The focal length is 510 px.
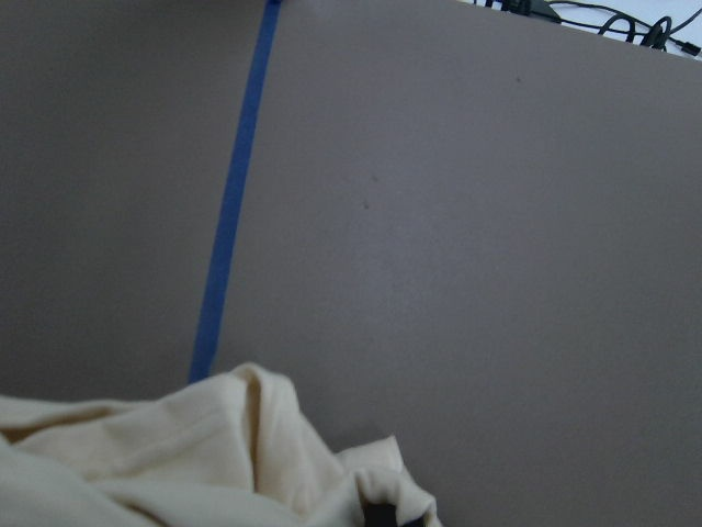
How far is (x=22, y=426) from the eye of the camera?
0.195 m

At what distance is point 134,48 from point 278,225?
149 millimetres

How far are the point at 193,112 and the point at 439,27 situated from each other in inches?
8.05

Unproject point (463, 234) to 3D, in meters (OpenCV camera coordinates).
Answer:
(0.065, -0.016, 0.296)

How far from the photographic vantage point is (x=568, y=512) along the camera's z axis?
232 mm

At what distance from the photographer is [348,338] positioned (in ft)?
0.815

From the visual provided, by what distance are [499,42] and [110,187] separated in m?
0.305

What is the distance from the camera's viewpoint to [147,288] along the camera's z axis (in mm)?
238

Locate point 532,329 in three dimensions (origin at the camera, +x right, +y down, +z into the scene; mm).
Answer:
(98, 37, 275)

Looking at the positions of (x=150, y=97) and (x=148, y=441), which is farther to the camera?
(x=150, y=97)

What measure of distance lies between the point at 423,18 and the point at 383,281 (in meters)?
0.233

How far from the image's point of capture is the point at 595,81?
39.8cm

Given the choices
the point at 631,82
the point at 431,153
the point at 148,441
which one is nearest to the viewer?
the point at 148,441

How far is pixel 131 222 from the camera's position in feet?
0.826

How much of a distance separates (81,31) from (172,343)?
20.8 centimetres

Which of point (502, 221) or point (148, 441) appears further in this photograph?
point (502, 221)

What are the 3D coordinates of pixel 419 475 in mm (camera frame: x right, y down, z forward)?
(30, 95, 225)

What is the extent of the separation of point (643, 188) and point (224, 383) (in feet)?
1.010

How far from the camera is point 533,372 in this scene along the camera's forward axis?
0.263m

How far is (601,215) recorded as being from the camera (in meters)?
0.329

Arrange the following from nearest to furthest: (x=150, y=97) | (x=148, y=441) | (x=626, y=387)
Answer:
1. (x=148, y=441)
2. (x=626, y=387)
3. (x=150, y=97)

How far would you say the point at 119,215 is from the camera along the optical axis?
252mm
